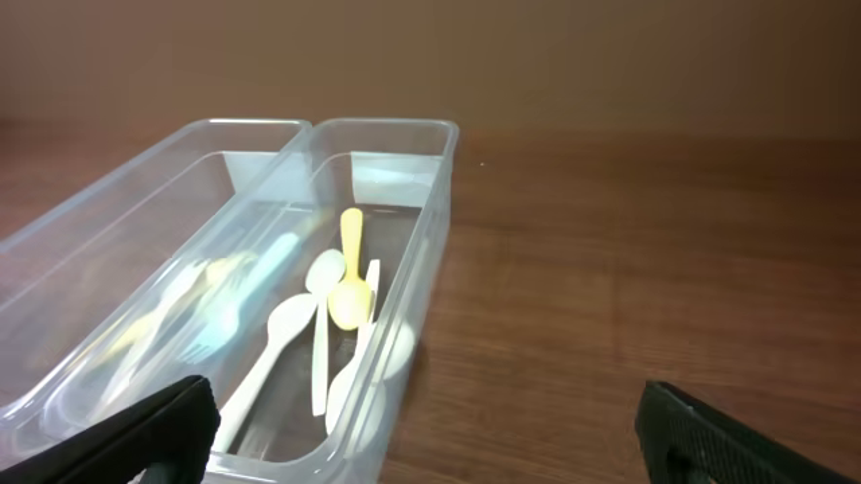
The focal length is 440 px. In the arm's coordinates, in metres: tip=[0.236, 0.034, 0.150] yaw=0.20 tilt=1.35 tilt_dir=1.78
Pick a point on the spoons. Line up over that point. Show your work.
Spoons: at (343, 288)
Spot straight below the gripper: below the picture
Error right in the picture ≈ -0.074 m
Error up in the picture ≈ 0.194 m
Picture right, in the arm's axes = (cos(yaw), sin(yaw)) = (cos(0.20), sin(0.20)) = (0.980, 0.199)
Picture up, in the arm's axes = (-sin(yaw), cos(yaw)) = (-0.199, 0.980)
Move = error right · picture right + error up · picture up = -0.074 · (0.980, 0.199) + 0.194 · (-0.199, 0.980) = (-0.111, 0.175) m
New position = tip + move = (0.236, 0.034) + (-0.111, 0.175) = (0.125, 0.209) m
Length of the move = √((-0.111)² + 0.175²) = 0.207 m
Lined up before moving (within 0.02 m)? 0.207 ≥ 0.02, so no
